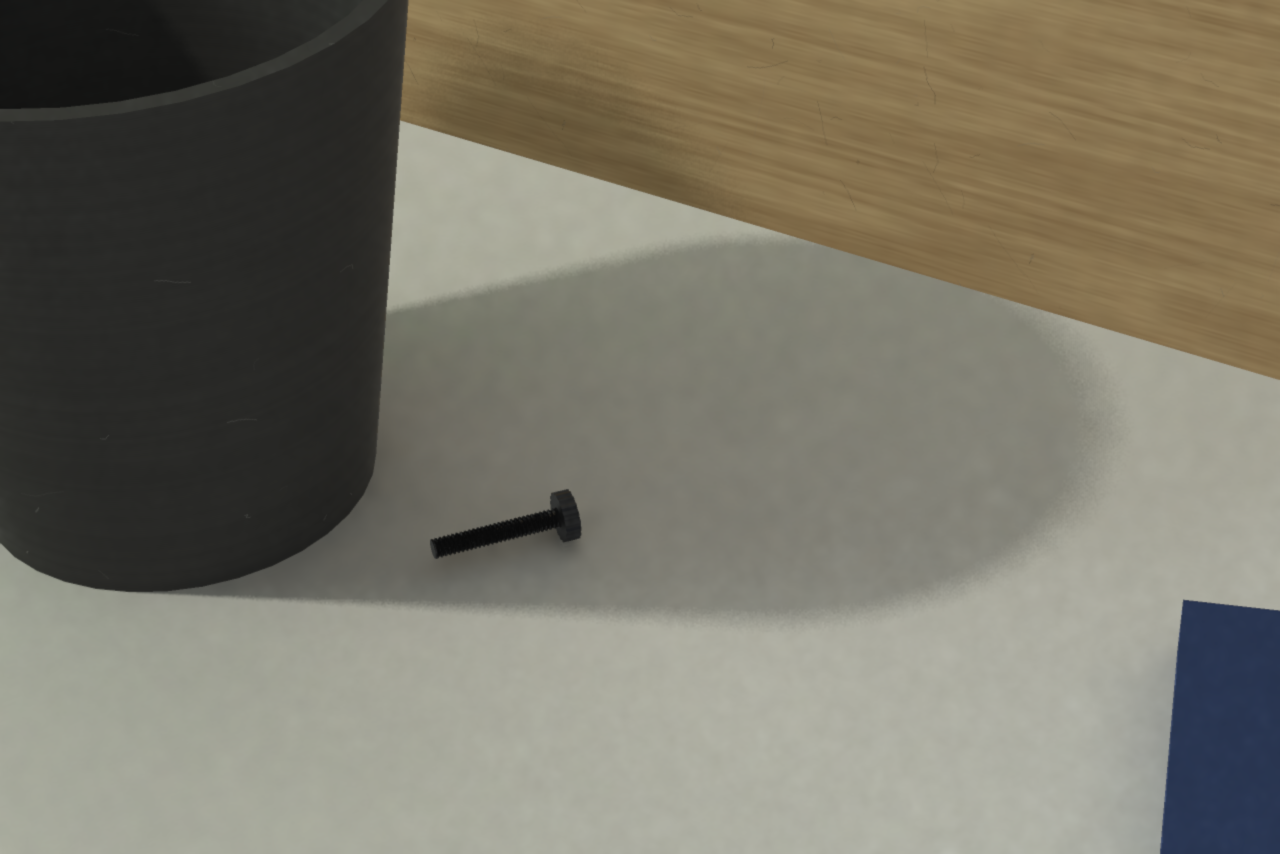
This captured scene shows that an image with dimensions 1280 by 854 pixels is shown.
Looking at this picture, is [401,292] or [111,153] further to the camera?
[401,292]

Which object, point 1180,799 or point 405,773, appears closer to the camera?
point 1180,799

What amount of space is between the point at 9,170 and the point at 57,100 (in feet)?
0.243

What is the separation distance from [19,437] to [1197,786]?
0.156 metres

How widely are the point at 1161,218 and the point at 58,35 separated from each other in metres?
0.384

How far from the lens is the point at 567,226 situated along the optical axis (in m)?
0.430

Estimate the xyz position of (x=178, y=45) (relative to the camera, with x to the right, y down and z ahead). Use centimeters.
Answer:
(-6.7, -5.6, 37.5)

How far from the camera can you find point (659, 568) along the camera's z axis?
1.167ft

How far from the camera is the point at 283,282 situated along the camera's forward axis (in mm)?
328

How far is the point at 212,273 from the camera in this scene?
320 mm

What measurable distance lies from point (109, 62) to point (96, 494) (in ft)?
0.232

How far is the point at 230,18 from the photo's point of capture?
37.2cm

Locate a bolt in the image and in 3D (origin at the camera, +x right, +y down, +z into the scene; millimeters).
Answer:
[516, 527], at (-17, 14, 357)

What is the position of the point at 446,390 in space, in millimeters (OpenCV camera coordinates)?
(-29, -6, 393)

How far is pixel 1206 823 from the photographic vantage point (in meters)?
0.300

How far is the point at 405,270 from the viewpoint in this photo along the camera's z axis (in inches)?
16.57

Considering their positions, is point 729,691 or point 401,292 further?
point 401,292

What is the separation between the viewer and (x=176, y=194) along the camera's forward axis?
1.016 feet
